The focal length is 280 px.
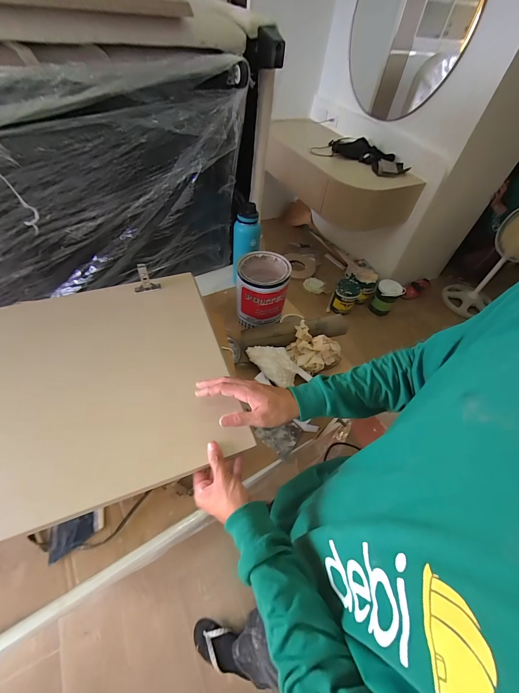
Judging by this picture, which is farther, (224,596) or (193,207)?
(224,596)

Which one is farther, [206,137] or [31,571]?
[206,137]

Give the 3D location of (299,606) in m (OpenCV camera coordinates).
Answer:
(0.046, 0.296, 0.322)

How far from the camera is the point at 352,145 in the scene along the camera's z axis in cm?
207.2

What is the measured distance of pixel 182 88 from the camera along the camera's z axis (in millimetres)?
650

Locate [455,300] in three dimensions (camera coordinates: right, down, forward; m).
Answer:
(1.682, -0.395, 2.427)

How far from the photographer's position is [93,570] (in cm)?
54.0

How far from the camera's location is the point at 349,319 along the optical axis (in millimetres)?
2286

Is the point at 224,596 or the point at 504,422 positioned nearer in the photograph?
the point at 504,422

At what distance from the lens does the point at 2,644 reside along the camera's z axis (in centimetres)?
47.5

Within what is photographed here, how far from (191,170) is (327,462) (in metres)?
0.833

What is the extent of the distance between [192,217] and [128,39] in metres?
0.385

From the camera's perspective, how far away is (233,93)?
2.317ft

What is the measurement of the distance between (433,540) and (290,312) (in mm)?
877

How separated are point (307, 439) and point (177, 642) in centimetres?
102.7

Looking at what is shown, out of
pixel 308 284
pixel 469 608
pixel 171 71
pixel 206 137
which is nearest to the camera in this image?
pixel 469 608

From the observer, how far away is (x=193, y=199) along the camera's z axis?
0.835 meters

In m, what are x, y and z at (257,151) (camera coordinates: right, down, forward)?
(-0.008, -0.700, 1.017)

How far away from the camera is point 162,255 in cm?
94.6

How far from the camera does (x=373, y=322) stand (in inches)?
89.78

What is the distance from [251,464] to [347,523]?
0.394 meters

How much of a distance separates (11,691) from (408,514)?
5.435ft

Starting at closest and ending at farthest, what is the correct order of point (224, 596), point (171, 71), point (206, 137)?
point (171, 71) → point (206, 137) → point (224, 596)
